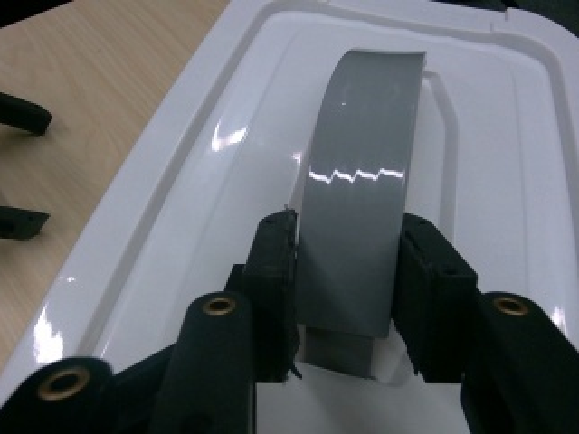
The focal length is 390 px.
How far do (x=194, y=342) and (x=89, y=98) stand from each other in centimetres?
34.0

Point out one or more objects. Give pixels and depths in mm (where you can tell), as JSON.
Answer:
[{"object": "glossy lid", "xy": [512, 170]}, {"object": "grey arched handle", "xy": [362, 170], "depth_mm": 107}]

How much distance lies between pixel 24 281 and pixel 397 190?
25.5 cm

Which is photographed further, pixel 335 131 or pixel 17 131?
pixel 17 131

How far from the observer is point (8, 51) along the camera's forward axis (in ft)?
1.215

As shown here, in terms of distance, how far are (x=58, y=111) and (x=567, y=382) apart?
1.246 feet

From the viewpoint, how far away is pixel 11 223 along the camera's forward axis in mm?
247

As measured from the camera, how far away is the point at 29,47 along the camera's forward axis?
372mm

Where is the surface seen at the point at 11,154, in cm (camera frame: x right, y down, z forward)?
(-21.3, -4.8, 31.2)

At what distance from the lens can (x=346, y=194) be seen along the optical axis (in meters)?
0.105

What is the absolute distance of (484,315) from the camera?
0.067m

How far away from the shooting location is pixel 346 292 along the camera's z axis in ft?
0.327

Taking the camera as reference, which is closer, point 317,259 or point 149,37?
point 317,259

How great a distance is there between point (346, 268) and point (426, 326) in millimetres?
28

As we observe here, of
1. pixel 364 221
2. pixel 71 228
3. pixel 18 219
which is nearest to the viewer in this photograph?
pixel 364 221

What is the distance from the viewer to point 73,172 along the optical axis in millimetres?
302

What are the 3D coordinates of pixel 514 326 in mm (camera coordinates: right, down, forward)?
(37, 18, 63)

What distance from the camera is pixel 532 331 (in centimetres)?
6.1
